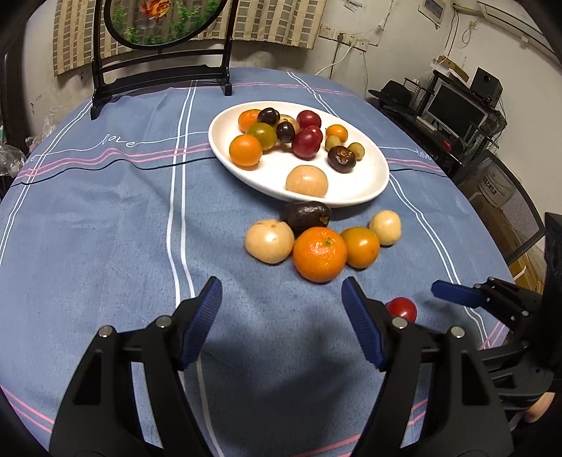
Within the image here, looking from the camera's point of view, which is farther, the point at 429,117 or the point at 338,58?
the point at 429,117

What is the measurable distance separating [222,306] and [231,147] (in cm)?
16.8

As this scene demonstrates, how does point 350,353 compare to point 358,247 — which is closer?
point 350,353

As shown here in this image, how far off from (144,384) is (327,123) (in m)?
0.43

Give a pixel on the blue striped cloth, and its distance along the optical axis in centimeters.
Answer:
(105, 229), 16.5 centimeters

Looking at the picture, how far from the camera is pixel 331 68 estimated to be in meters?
1.02

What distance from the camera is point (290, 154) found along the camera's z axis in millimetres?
290

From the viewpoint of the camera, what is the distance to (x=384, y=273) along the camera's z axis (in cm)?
19.9

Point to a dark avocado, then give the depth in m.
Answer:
(305, 214), 0.184 m

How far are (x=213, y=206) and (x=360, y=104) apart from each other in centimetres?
51.7

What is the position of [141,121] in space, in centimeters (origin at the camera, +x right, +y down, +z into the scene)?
(-25.0, -18.2, 29.7)

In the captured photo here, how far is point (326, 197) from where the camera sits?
248mm

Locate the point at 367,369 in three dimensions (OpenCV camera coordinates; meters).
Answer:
(0.070, 0.117, 0.134)

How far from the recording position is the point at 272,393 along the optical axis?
11.5 centimetres

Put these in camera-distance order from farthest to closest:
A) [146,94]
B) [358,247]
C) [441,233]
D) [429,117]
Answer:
1. [429,117]
2. [146,94]
3. [441,233]
4. [358,247]

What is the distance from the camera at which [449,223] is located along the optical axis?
0.27m

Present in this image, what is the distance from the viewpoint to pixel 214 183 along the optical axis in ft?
0.76

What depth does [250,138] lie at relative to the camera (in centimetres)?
23.2

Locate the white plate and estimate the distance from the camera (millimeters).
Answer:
(365, 182), 276 millimeters

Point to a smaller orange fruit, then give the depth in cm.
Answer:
(361, 246), 18.1 cm

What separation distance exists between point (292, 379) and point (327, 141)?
11.83 inches

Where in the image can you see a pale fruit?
(269, 240)

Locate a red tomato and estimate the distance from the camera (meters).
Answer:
(404, 307), 0.152 meters
